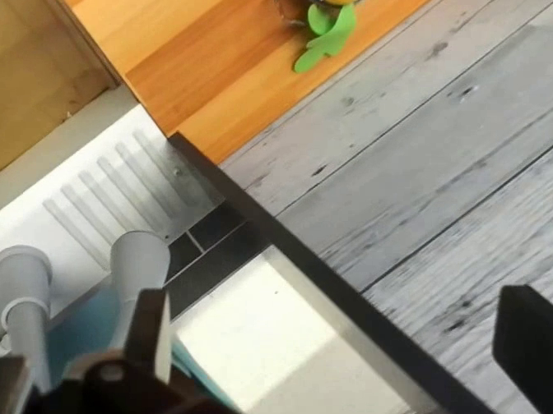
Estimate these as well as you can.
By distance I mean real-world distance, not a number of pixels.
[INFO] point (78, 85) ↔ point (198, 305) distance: 240 millimetres
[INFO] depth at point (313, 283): 290 millimetres
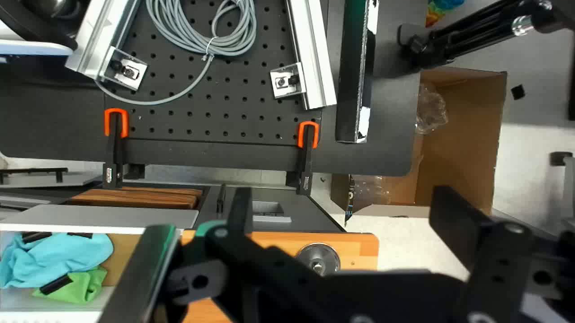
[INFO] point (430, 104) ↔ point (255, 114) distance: 897 millimetres
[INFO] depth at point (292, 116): 471 millimetres
